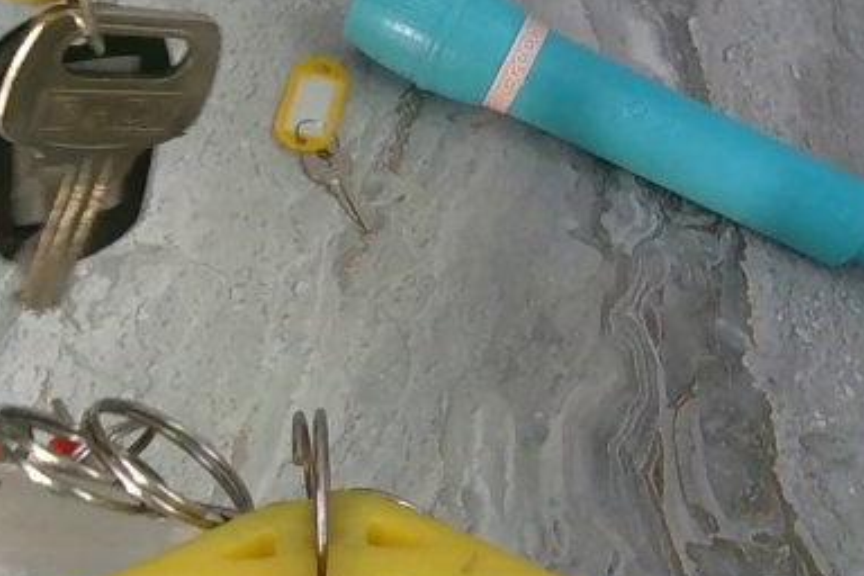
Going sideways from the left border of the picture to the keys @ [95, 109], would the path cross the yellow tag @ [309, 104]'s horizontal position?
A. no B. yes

A.

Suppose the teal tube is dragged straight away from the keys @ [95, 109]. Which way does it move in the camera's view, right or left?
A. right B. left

A.

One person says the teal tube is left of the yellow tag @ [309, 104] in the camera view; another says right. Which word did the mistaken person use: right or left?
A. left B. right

A.

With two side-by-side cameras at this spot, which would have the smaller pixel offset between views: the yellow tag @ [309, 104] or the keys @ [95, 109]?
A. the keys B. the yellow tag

B.

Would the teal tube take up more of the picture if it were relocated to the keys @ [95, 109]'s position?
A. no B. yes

B.

